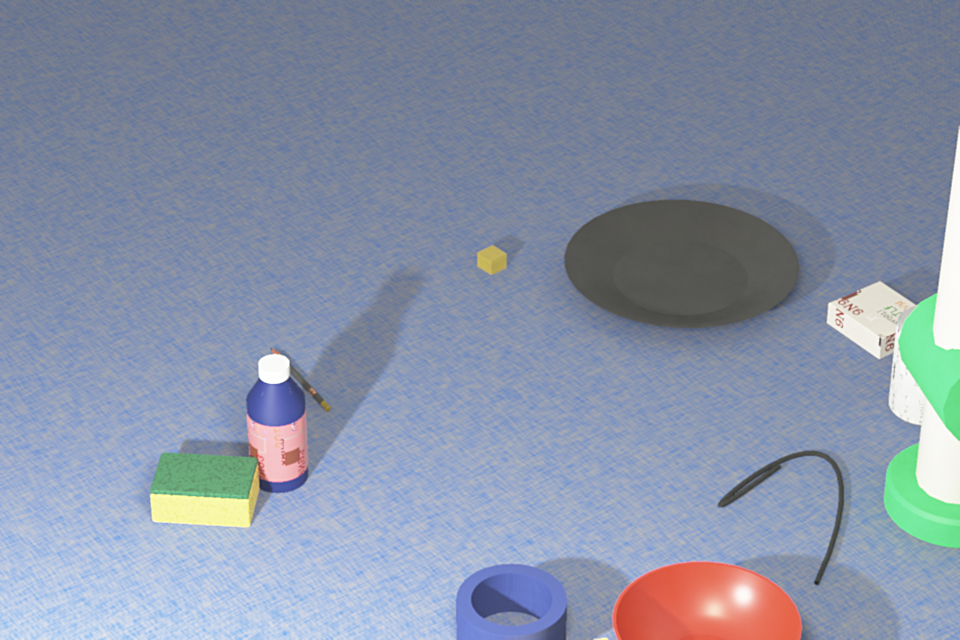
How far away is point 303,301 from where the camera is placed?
3054 millimetres

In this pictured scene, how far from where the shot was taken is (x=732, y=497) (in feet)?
9.04

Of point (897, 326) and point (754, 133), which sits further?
point (754, 133)

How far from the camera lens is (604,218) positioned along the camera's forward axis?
10.347 feet

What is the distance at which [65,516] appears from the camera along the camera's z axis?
2.74m

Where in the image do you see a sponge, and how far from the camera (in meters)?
(205,489), 2.709 meters

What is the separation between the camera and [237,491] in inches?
106.55

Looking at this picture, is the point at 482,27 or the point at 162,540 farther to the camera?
the point at 482,27

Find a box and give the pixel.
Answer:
(869, 317)

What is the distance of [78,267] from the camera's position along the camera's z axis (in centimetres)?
311.0

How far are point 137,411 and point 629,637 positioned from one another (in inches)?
24.84

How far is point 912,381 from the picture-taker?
9.299ft

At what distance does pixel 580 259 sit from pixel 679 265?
11.3 centimetres

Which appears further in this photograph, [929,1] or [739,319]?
[929,1]

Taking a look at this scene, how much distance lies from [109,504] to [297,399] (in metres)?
0.22

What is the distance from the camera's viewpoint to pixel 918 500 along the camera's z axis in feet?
8.88

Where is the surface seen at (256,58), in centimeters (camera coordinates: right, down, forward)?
(-28.5, -33.3, 350.9)

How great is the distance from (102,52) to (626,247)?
79.9 cm

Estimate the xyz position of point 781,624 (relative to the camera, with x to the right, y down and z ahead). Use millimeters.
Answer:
(280, 282, 2557)
